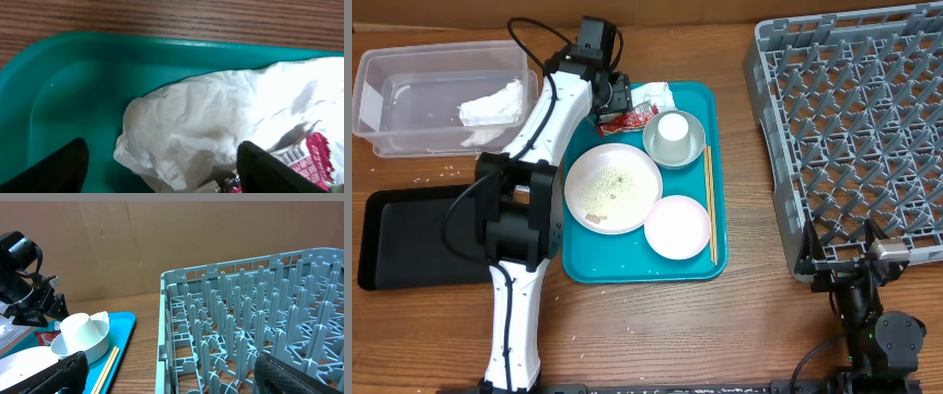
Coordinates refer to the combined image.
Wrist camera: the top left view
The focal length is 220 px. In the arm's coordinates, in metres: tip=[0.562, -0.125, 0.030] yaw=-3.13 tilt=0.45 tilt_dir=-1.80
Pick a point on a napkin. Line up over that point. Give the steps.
Napkin: at (218, 112)
Where the gripper would land: (159, 142)
Offset right in the image: about 0.029 m
Offset up in the image: about 0.014 m
Image right, in the arm's axes = (cos(yaw), sin(yaw)) = (cos(-3.13), sin(-3.13)) = (-1.000, -0.012)
Image up, in the arm's axes = (-sin(yaw), cos(yaw)) = (0.012, -1.000)
Move = offset right * image right + offset up * image up = 0.029 * (-1.000, -0.012) + 0.014 * (0.012, -1.000) = (-0.029, -0.014) m
New position = tip + move = (0.562, -0.125) + (-0.029, -0.014) = (0.533, -0.139) m
Length of the move = sqrt((-0.029)^2 + (-0.014)^2) = 0.032 m
Lined up before moving (within 0.02 m)? 0.032 >= 0.02, so no
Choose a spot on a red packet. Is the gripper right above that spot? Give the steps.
Red packet: at (315, 156)
Where the gripper would land: (159, 142)
Offset right in the image: about 0.090 m
Offset up in the image: about -0.013 m
Image right, in the arm's axes = (cos(yaw), sin(yaw)) = (cos(-3.13), sin(-3.13)) = (-1.000, -0.012)
Image up, in the arm's axes = (-sin(yaw), cos(yaw)) = (0.012, -1.000)
Move = offset right * image right + offset up * image up = 0.090 * (-1.000, -0.012) + (-0.013) * (0.012, -1.000) = (-0.090, 0.012) m
New position = tip + move = (0.562, -0.125) + (-0.090, 0.012) = (0.472, -0.113) m
Length of the move = sqrt((-0.090)^2 + 0.012^2) = 0.091 m
Lined up (within 0.02 m)? 0.091 >= 0.02, so no
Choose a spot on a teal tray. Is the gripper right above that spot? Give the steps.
Teal tray: at (48, 85)
Where the gripper would land: (159, 142)
Offset right in the image: about -0.060 m
Offset up in the image: about 0.026 m
Image right, in the arm's axes = (cos(yaw), sin(yaw)) = (cos(-3.13), sin(-3.13)) = (-1.000, -0.012)
Image up, in the arm's axes = (-sin(yaw), cos(yaw)) = (0.012, -1.000)
Move = offset right * image right + offset up * image up = -0.060 * (-1.000, -0.012) + 0.026 * (0.012, -1.000) = (0.060, -0.025) m
New position = tip + move = (0.562, -0.125) + (0.060, -0.025) = (0.622, -0.150) m
Length of the move = sqrt(0.060^2 + (-0.025)^2) = 0.065 m
Lined up (within 0.02 m)? 0.065 >= 0.02, so no
